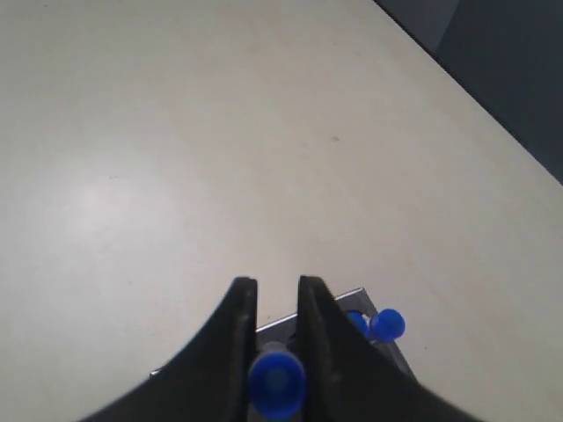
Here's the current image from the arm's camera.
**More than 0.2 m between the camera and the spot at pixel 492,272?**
Yes.

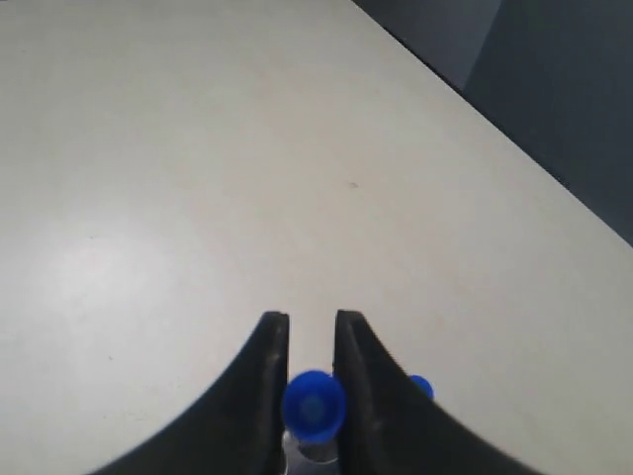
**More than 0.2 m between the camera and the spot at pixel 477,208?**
Yes.

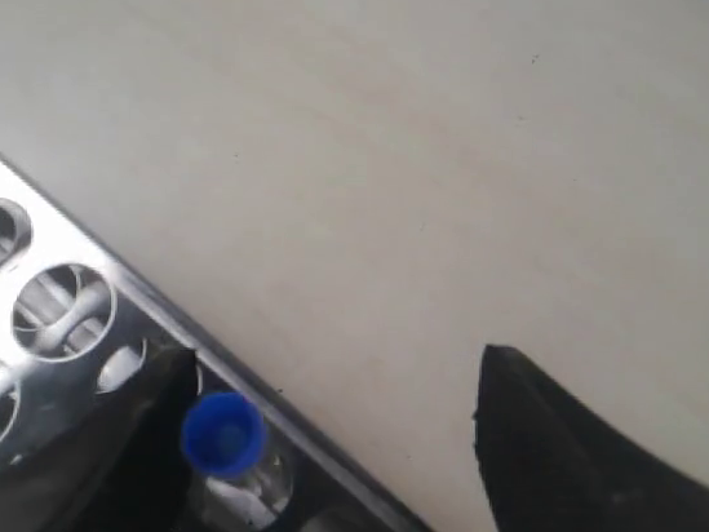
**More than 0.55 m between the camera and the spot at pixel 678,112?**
No.

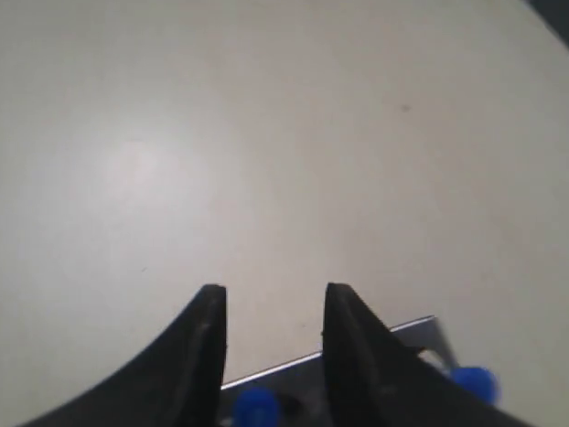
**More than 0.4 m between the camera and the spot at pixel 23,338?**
No.

